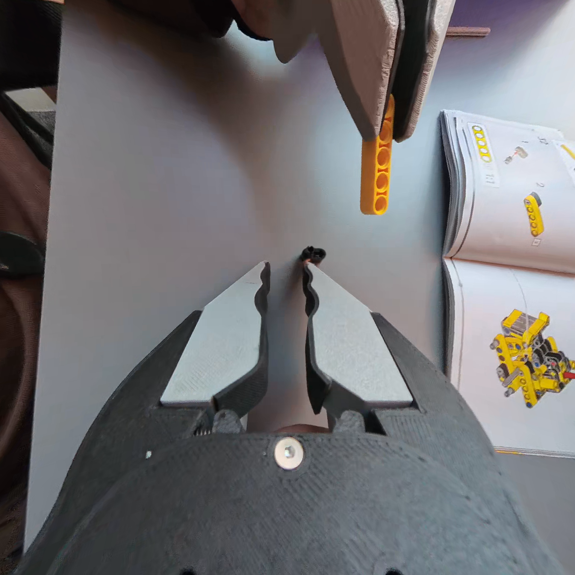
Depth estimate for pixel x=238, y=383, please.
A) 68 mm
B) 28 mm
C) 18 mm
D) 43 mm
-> A
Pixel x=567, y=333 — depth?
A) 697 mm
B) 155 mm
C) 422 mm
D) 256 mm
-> B
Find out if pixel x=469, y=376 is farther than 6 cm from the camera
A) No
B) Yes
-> B
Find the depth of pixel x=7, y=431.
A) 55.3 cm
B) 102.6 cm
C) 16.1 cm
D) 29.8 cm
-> C
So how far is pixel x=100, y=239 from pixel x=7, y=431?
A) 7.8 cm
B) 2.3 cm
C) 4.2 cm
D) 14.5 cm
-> D
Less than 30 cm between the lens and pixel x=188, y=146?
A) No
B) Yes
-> B
